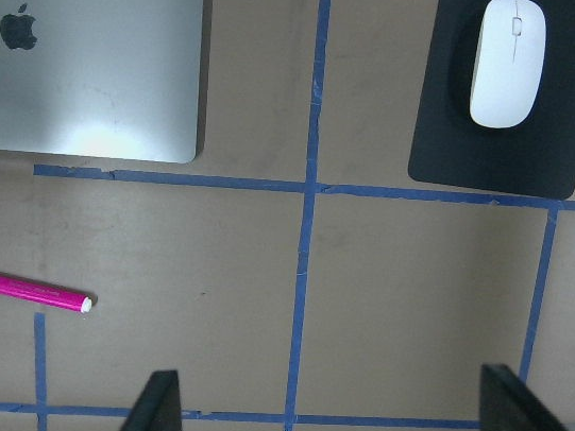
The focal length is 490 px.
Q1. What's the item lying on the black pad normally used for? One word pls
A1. Pointing

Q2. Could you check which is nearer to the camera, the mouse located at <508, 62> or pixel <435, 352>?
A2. The mouse located at <508, 62>

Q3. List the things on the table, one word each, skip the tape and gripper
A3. Laptop, mouse, mousepad, pen

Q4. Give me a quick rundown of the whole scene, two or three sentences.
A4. A tan work surface is marked off with blue tape lines. A silver Apple laptop, partly out of frame, is at the top left, a white mouse sits on a black pad at the top right, and a magenta pen-like stick pokes in from the left edge. Dark gripper fingers show at the bottom, with nothing between them.

